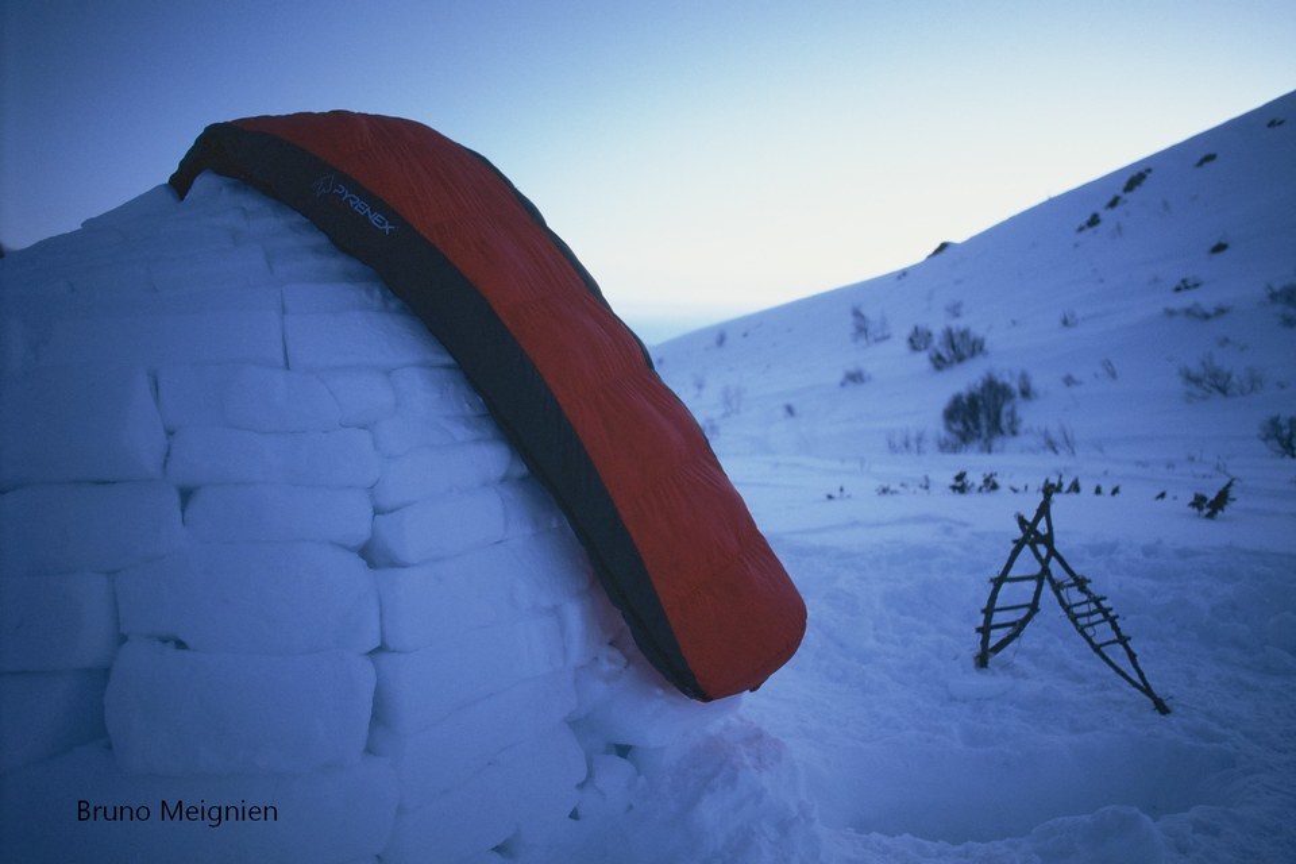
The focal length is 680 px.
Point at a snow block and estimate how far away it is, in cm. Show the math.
Position in the image: (236, 709)
Endpoints: (104, 709), (369, 712)
Span in pixels = √((369 − 104)² + (712 − 709)²) = 265 px
Actual span ≈ 57.5 cm
Distance = focal length × actual span ÷ span in pixels = 680 × 57.5 ÷ 265 = 147.5 cm
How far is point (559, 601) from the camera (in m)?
1.894
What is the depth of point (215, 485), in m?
1.546
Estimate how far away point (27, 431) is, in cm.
149.2
